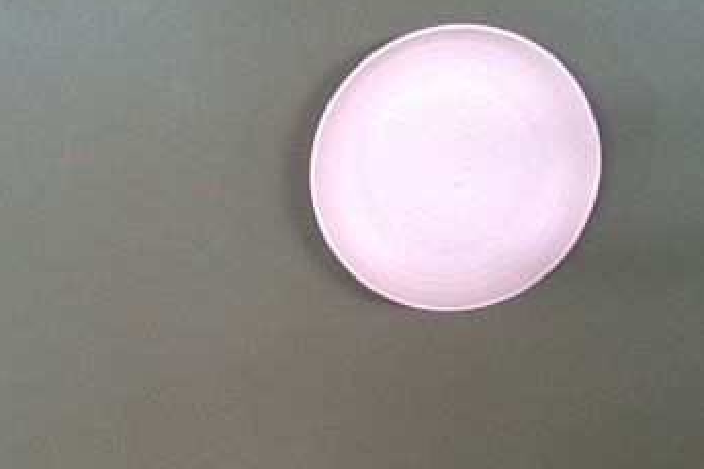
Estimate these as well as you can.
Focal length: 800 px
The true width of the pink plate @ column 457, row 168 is 19.9 centimetres.
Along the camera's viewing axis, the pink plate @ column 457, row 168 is 56.6 centimetres out.
